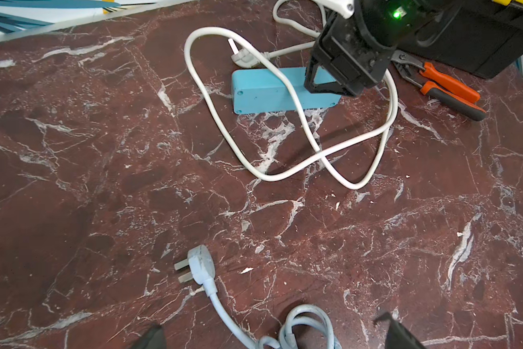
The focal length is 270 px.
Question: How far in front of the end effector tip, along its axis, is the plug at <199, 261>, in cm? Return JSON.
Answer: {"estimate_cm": 15.6}

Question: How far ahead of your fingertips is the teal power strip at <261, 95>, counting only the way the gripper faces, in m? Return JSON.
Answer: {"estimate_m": 0.309}

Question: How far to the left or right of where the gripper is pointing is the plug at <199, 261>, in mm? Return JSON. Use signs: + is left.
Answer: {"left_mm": 79}

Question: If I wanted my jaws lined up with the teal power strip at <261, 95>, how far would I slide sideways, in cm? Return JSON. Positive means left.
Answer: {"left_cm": 1.8}

